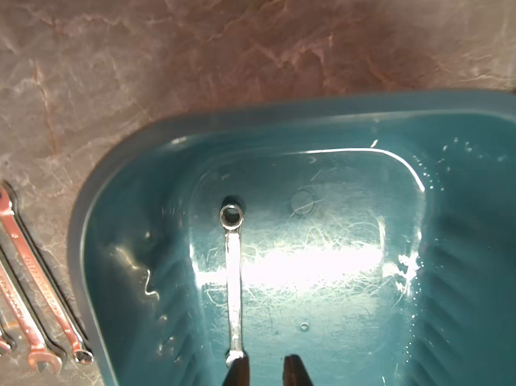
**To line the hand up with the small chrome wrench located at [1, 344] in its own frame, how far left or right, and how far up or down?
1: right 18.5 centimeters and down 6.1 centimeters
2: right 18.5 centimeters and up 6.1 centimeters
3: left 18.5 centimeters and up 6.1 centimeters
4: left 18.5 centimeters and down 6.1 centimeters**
4: left 18.5 centimeters and down 6.1 centimeters

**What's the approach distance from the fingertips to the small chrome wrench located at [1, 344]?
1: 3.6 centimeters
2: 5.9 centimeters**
2: 5.9 centimeters

